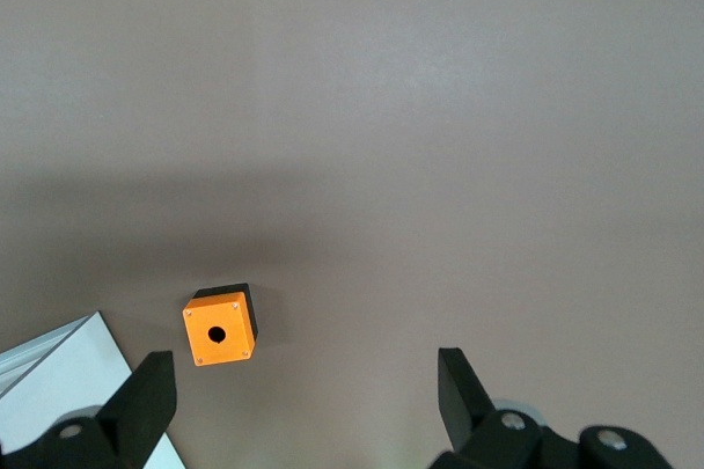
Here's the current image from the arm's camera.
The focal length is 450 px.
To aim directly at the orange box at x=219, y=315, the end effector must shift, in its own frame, down.
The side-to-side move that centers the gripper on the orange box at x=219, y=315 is 13.1 centimeters to the left.
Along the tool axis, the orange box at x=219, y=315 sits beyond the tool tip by 37.8 centimeters.
